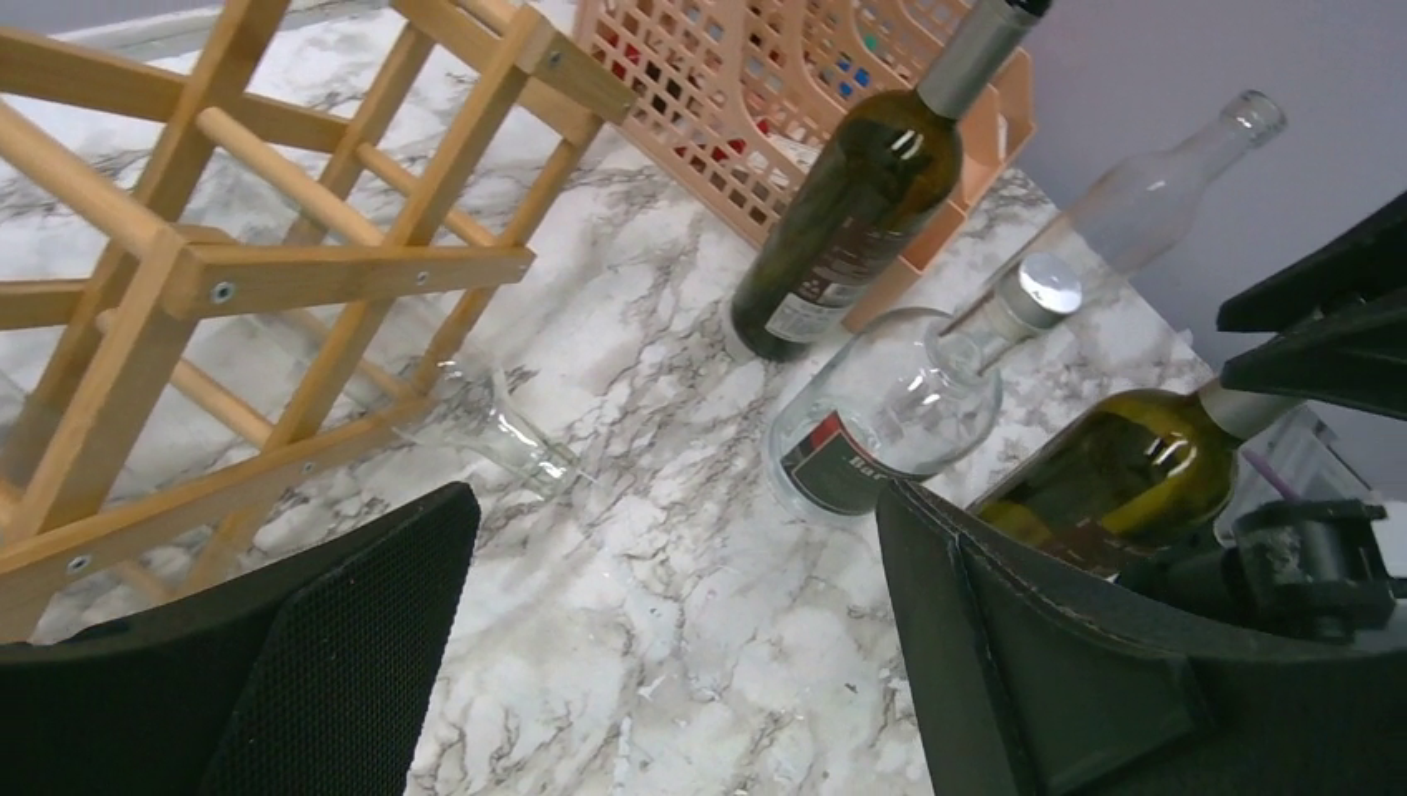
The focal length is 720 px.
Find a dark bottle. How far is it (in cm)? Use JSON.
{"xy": [1125, 481], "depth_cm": 33.7}
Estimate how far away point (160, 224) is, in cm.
19.5
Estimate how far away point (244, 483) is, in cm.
28.3
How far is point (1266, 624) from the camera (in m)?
0.46
